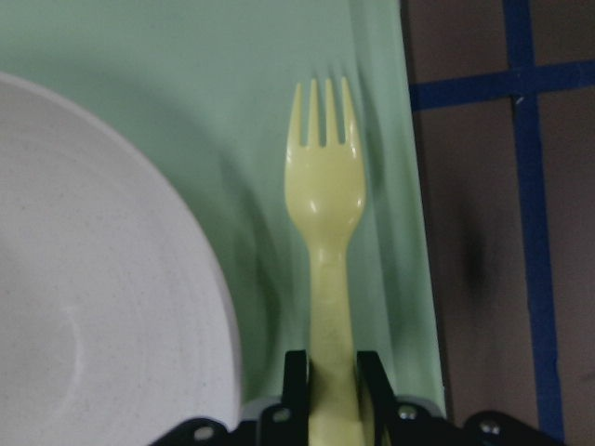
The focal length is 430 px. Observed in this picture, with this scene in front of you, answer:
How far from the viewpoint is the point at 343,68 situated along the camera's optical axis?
15.9cm

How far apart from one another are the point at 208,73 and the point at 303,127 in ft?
0.131

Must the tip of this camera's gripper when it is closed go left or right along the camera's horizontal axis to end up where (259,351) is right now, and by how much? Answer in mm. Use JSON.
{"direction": "left", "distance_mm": 27}

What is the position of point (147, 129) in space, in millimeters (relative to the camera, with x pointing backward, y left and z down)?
(-160, 56, -35)

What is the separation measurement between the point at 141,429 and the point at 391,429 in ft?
0.355

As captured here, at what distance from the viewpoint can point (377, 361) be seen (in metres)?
0.147

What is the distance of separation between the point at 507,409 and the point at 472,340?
0.106ft

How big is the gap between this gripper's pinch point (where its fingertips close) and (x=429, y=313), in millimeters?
45

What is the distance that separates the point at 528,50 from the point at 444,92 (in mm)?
35

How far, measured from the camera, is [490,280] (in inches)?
6.65

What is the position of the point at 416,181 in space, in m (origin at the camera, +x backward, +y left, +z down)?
(-0.159, -0.043, -0.016)

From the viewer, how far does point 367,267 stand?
16.5 cm

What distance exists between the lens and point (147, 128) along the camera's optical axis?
0.160 meters

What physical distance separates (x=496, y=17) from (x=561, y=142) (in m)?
0.053

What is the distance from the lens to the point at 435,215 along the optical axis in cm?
16.6

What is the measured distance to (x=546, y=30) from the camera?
16.2cm

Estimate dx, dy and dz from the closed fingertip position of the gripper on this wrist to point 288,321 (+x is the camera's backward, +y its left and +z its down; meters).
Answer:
(-0.006, 0.016, -0.020)

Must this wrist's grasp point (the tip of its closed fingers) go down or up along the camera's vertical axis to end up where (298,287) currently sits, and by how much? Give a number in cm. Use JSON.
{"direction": "up", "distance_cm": 3.4}

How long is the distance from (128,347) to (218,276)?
52 mm

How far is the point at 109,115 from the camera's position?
159 mm

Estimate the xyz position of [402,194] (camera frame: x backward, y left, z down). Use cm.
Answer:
(-16.0, -3.8, -1.1)

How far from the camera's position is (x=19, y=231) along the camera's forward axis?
0.161 metres
